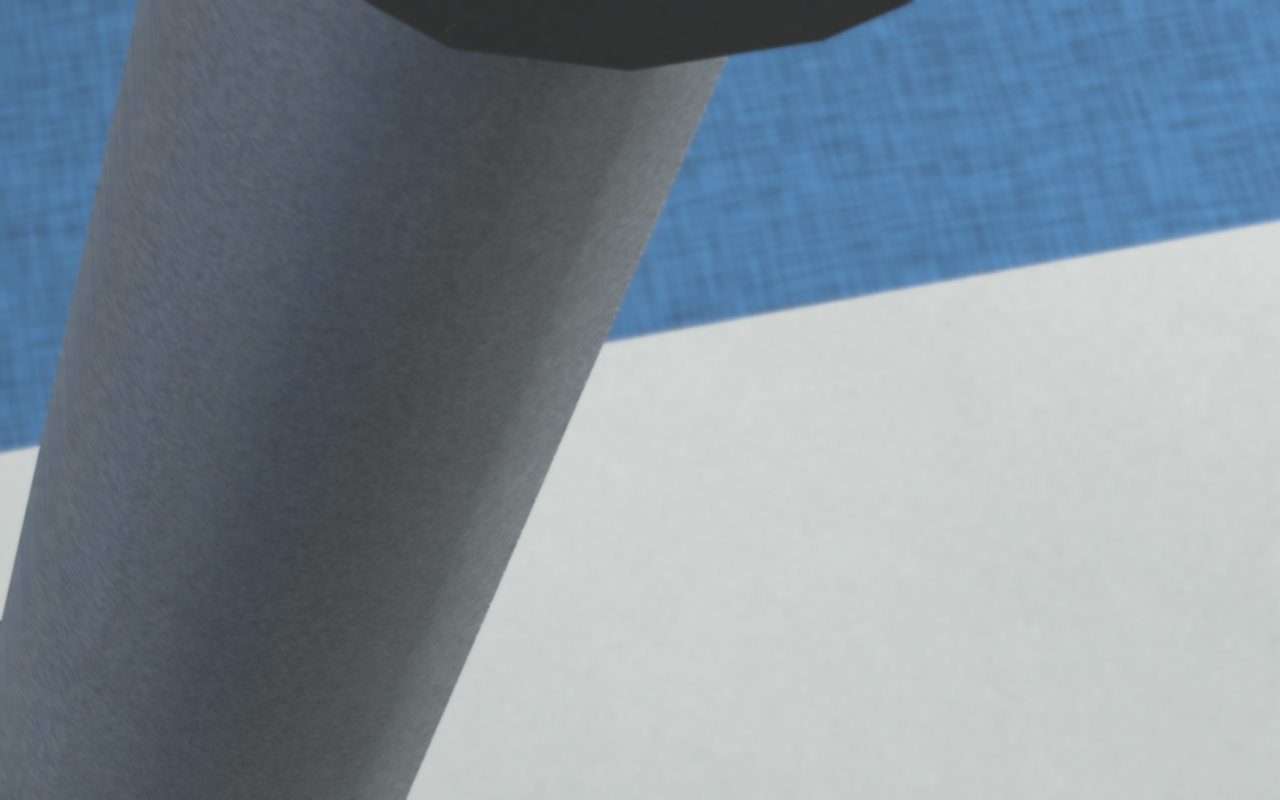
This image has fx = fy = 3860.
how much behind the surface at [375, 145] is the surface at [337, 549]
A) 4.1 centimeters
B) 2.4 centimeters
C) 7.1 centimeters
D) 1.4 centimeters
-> C
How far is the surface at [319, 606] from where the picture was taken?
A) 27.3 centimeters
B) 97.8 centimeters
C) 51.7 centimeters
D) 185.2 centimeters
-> C
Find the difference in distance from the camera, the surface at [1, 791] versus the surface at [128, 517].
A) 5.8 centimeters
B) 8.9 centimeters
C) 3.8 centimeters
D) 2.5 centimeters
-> B
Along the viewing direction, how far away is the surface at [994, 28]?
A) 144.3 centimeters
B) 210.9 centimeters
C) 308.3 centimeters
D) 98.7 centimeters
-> B
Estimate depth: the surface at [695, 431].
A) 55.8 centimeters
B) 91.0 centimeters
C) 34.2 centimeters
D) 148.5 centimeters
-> B
